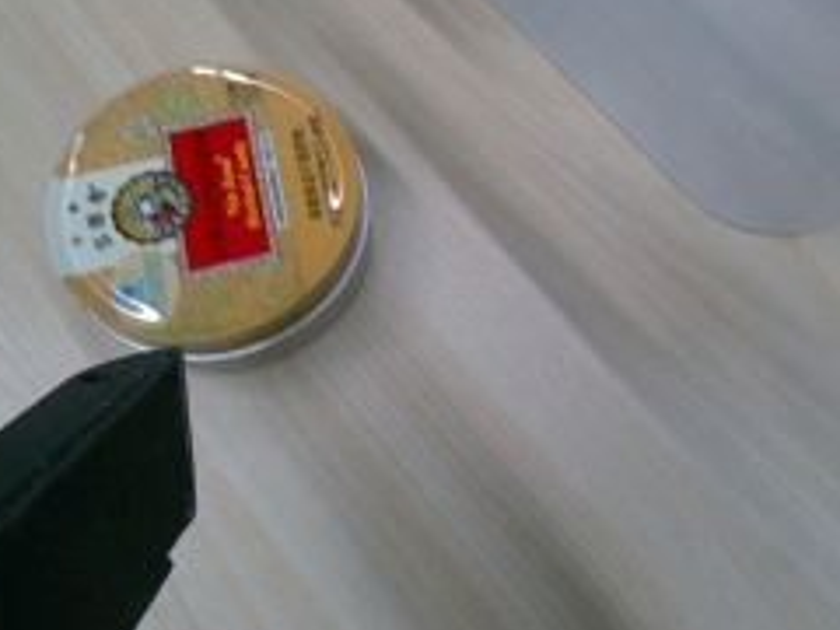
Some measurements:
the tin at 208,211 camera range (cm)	16.6
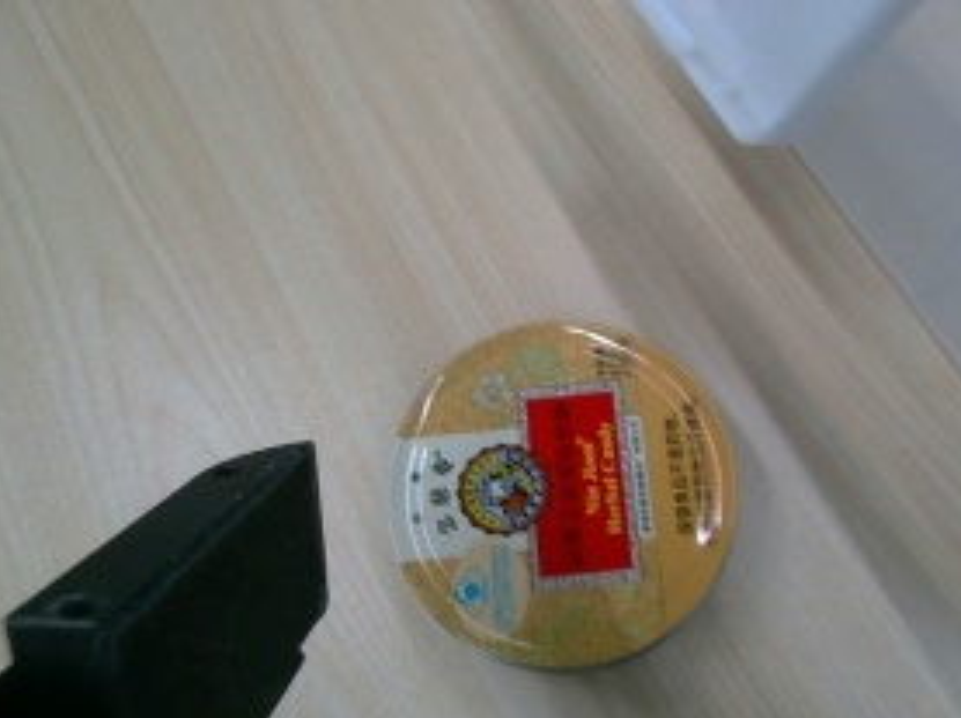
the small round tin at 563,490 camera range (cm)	14.8
